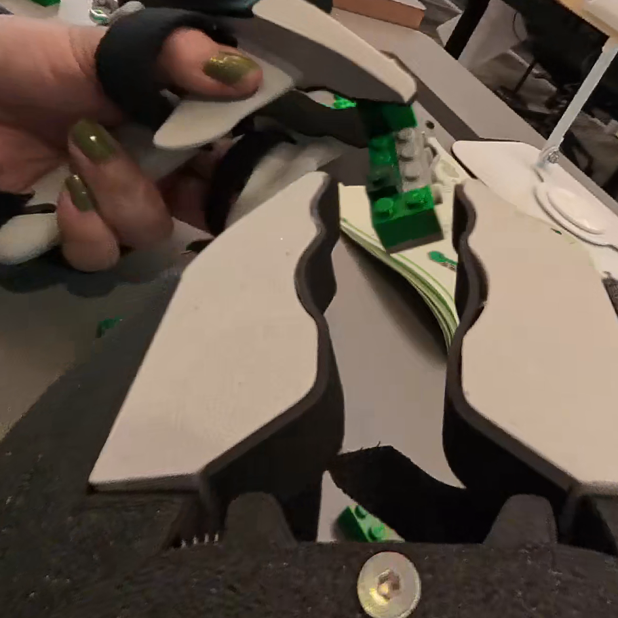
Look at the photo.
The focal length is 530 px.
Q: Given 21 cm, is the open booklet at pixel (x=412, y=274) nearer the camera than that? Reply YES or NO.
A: NO
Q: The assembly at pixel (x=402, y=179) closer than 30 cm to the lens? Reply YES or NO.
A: YES
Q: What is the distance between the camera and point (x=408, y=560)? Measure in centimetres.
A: 5.5
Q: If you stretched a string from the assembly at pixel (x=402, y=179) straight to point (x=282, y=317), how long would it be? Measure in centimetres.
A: 7.3
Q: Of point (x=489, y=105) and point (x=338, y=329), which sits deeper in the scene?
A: point (x=489, y=105)
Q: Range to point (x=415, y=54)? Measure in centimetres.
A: 61.0
